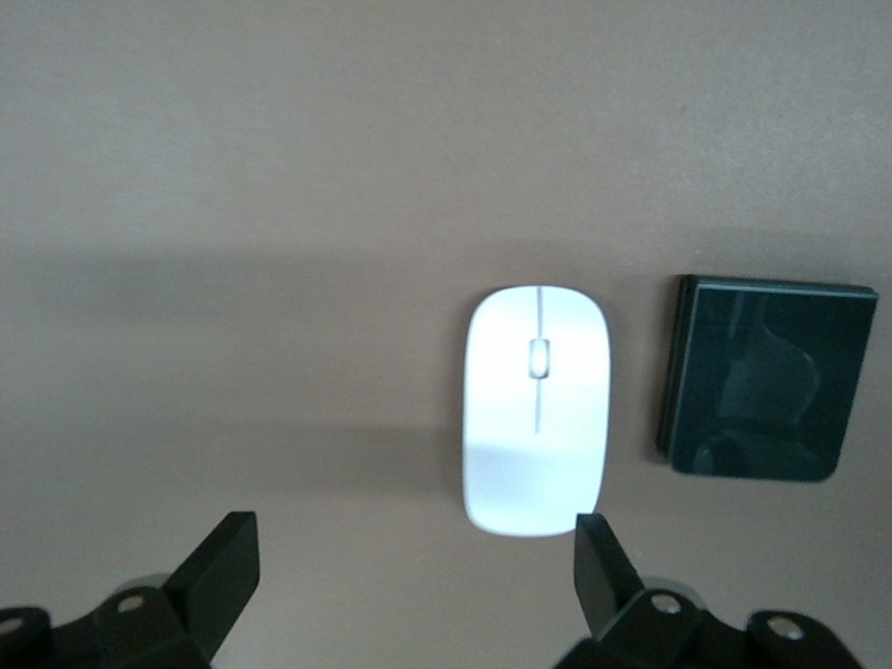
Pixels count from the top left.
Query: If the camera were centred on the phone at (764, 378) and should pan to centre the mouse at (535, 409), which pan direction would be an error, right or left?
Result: right
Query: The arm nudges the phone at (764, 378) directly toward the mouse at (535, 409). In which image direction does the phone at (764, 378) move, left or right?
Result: left
